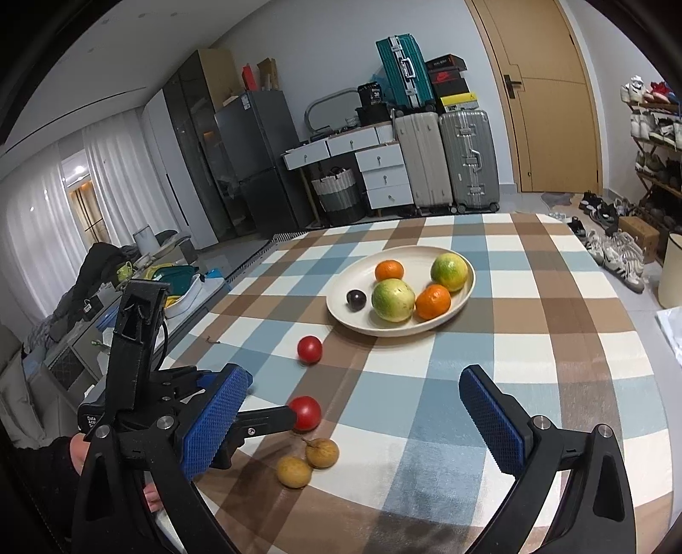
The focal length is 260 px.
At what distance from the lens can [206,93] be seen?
176.3cm

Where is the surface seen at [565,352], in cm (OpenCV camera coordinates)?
(21.2, 5.7, 19.3)

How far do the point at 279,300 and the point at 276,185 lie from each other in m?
1.998

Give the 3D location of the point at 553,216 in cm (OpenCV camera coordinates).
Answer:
(105.9, -41.7, 104.0)

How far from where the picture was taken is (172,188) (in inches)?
104.33

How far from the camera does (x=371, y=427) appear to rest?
0.205 m

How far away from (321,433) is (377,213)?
2.025m

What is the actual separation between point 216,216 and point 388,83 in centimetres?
238.0

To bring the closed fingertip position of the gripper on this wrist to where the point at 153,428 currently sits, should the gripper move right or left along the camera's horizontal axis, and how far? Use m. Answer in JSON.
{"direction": "left", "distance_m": 0.066}

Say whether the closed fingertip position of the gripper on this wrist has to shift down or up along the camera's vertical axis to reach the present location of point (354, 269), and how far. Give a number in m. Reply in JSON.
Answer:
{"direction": "up", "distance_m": 0.077}

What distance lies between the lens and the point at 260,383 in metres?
0.283

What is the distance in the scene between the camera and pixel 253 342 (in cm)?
35.5

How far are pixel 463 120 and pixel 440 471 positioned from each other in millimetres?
1820

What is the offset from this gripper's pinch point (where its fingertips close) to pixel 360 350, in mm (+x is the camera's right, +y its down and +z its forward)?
(7, 25, 160)

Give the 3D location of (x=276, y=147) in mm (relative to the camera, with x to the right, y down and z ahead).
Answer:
(-672, -1299, 1967)

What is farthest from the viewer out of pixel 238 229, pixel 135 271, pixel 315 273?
pixel 238 229

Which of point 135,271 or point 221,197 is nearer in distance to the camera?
point 135,271

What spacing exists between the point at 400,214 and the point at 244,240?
1.767m

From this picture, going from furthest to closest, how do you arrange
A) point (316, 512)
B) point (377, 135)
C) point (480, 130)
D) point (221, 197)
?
point (221, 197) → point (377, 135) → point (480, 130) → point (316, 512)

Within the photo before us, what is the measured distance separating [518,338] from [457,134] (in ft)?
5.476

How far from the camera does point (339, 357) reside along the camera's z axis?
0.288m

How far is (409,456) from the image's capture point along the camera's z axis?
6.82 inches

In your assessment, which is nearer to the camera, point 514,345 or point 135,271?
point 514,345

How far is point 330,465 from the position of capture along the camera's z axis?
6.79 inches

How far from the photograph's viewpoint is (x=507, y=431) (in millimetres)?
66

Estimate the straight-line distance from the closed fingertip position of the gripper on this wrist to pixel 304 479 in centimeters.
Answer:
11.4
